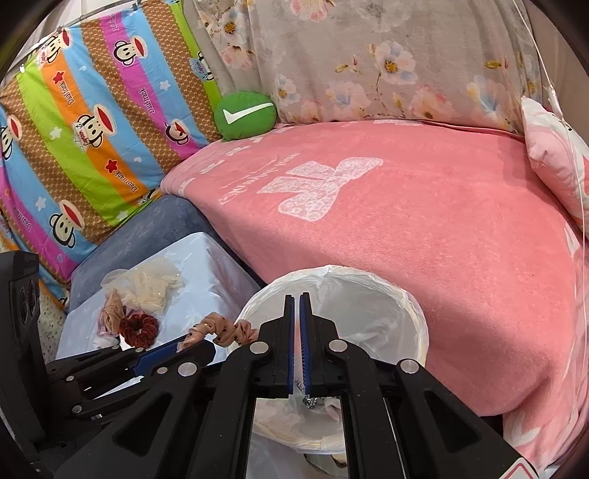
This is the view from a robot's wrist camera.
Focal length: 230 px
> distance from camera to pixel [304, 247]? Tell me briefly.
Close to 37.6 centimetres.
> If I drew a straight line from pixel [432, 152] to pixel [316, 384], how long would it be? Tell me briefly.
About 59.5 centimetres apart.
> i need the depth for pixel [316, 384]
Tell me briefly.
6.5 centimetres.
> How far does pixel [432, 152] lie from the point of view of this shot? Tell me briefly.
It's roughly 46.4 centimetres from the lens.
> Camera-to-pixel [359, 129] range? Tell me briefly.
Estimated at 71.8 centimetres.
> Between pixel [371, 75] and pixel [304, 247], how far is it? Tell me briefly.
My estimate is 73.3 centimetres.
